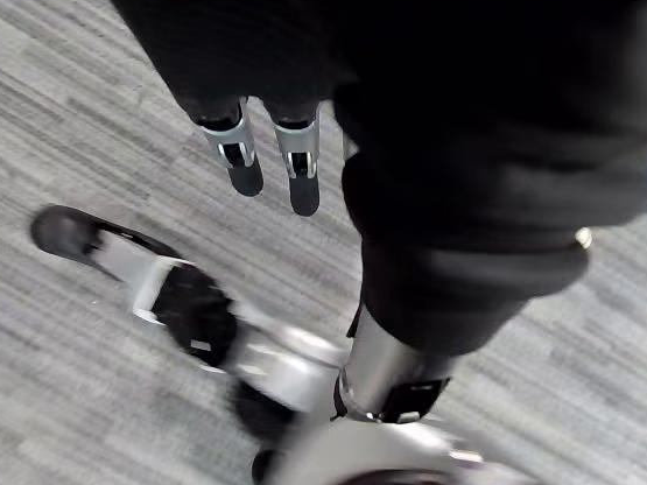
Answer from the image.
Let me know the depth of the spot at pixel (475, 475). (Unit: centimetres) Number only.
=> 16.9
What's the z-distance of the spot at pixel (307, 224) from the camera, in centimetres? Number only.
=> 57.7
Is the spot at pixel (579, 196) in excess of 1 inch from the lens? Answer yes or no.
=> Yes.
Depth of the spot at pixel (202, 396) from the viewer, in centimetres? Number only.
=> 53.2
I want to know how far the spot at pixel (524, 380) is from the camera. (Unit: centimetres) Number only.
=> 56.2
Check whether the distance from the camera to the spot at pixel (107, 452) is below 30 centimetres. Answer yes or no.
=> No.
